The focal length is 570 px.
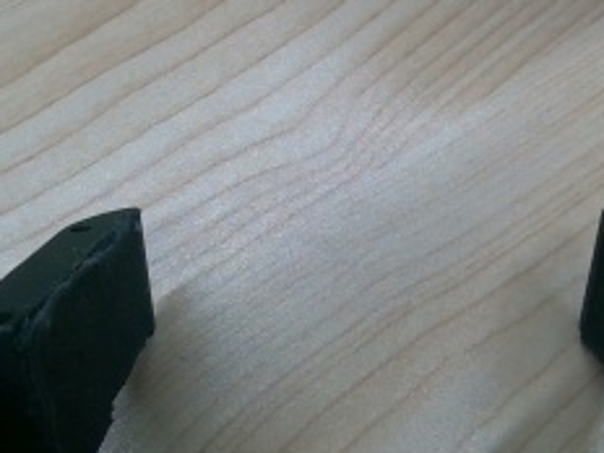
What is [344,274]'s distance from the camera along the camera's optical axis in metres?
0.11

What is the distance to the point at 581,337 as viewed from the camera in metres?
0.10

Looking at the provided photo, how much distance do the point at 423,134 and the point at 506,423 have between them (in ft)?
0.20

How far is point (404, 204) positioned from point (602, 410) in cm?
5.2

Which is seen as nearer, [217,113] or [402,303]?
[402,303]

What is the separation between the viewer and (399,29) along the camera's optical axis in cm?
13.4

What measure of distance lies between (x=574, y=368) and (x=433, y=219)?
0.04 meters

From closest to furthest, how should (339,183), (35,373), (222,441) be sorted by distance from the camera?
(35,373)
(222,441)
(339,183)

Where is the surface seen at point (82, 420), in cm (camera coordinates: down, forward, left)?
(2.4, 7.1, 2.7)

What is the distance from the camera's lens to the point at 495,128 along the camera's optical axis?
0.12m

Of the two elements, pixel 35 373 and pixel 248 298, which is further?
pixel 248 298

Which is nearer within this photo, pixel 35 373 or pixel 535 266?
pixel 35 373

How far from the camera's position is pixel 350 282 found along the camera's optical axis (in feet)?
0.35

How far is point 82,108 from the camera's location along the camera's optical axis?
126mm

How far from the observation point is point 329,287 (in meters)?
0.11

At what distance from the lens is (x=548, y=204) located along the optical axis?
0.367ft

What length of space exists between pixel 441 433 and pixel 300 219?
0.156 ft

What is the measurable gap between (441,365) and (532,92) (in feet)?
0.22

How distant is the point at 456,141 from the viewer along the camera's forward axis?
4.69 inches

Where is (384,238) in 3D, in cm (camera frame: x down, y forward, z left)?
(0.2, 11.0, -1.6)

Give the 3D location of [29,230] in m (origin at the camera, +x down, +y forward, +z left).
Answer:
(0.001, 0.113, 0.053)

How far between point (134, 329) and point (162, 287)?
2.1 cm

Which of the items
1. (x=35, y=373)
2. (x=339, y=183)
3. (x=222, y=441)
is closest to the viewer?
(x=35, y=373)
